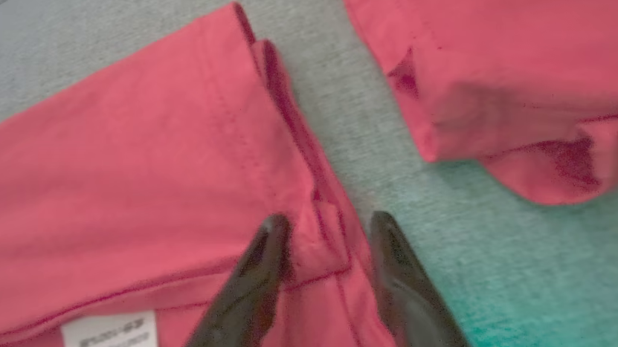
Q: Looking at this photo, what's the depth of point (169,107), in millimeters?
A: 124 mm.
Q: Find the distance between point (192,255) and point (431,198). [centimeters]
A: 7 cm.
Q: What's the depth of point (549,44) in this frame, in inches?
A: 3 in.
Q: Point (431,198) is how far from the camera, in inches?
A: 4 in.
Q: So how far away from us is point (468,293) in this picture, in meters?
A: 0.08 m.
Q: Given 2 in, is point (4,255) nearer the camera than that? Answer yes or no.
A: No.
